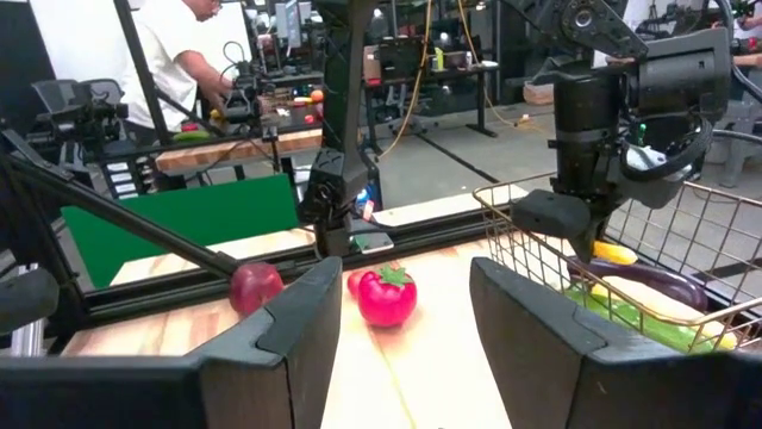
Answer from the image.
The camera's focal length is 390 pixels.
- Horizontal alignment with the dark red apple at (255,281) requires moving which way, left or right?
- left
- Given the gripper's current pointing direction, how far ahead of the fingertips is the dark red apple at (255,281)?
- around 31.8 cm
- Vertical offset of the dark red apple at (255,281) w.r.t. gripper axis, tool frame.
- down by 19.2 cm
